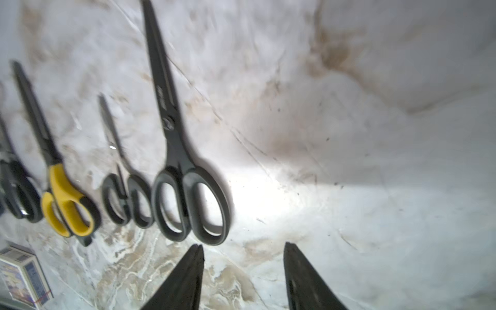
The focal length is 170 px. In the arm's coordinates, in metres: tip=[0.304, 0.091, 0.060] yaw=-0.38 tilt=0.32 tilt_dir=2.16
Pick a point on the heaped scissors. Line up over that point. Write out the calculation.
Heaped scissors: pixel (181, 175)
Going straight down, the gripper lands at: (260, 206)
Offset right in the picture ≈ -0.064 m
Offset up in the picture ≈ 0.021 m
Picture right, in the arm's axes = (cos(yaw), sin(yaw)) = (cos(-0.38), sin(-0.38)) = (0.929, -0.371)
Picture up, in the arm's axes = (-sin(yaw), cos(yaw)) = (0.371, 0.929)
Move = offset right · picture right + offset up · picture up = -0.064 · (0.929, -0.371) + 0.021 · (0.371, 0.929) = (-0.052, 0.043) m
Target = tip + move = (0.304, 0.091) + (-0.052, 0.043) = (0.252, 0.134) m
Distance to move = √((-0.052)² + 0.043²) = 0.067 m
Already lined up (within 0.02 m)? 0.067 ≥ 0.02, so no
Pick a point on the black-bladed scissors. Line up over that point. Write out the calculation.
Black-bladed scissors: pixel (112, 184)
Going straight down, the gripper lands at: (260, 206)
Offset right in the picture ≈ -0.139 m
Offset up in the picture ≈ 0.004 m
Picture right, in the arm's axes = (cos(yaw), sin(yaw)) = (cos(-0.38), sin(-0.38)) = (0.929, -0.371)
Picture up, in the arm's axes = (-sin(yaw), cos(yaw)) = (0.371, 0.929)
Move = offset right · picture right + offset up · picture up = -0.139 · (0.929, -0.371) + 0.004 · (0.371, 0.929) = (-0.128, 0.055) m
Target = tip + move = (0.304, 0.091) + (-0.128, 0.055) = (0.176, 0.146) m
Distance to move = √((-0.128)² + 0.055²) = 0.139 m
Already lined up (within 0.02 m)? 0.139 ≥ 0.02, so no
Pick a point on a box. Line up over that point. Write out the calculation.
Box: pixel (38, 295)
Going straight down, the gripper lands at: (260, 206)
Offset right in the picture ≈ -0.339 m
Offset up in the picture ≈ -0.198 m
Picture right, in the arm's axes = (cos(yaw), sin(yaw)) = (cos(-0.38), sin(-0.38)) = (0.929, -0.371)
Picture up, in the arm's axes = (-sin(yaw), cos(yaw)) = (0.371, 0.929)
Move = offset right · picture right + offset up · picture up = -0.339 · (0.929, -0.371) + (-0.198) · (0.371, 0.929) = (-0.388, -0.058) m
Target = tip + move = (0.304, 0.091) + (-0.388, -0.058) = (-0.084, 0.033) m
Distance to move = √((-0.388)² + (-0.058)²) = 0.392 m
Already lined up (within 0.02 m)? 0.392 ≥ 0.02, so no
